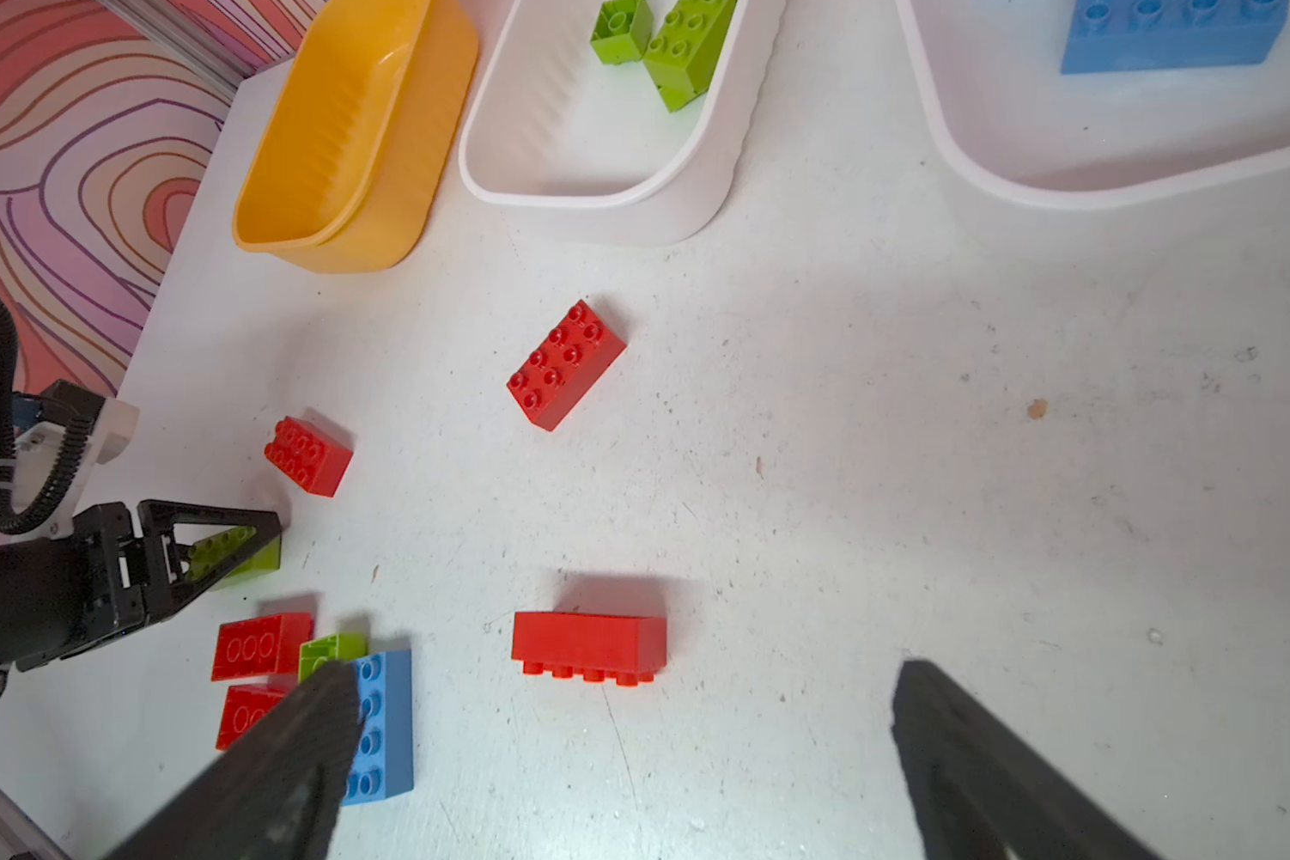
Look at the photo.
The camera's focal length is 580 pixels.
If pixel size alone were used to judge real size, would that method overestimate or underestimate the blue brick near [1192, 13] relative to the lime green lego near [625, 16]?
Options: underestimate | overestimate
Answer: overestimate
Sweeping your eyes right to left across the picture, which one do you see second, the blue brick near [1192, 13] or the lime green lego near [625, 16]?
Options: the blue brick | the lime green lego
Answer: the lime green lego
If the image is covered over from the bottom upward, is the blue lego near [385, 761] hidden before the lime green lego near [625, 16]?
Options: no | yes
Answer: yes
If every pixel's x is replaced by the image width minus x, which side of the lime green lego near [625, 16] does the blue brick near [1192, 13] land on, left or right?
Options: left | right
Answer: left
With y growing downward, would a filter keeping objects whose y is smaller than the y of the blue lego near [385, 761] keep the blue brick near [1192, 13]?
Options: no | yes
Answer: yes
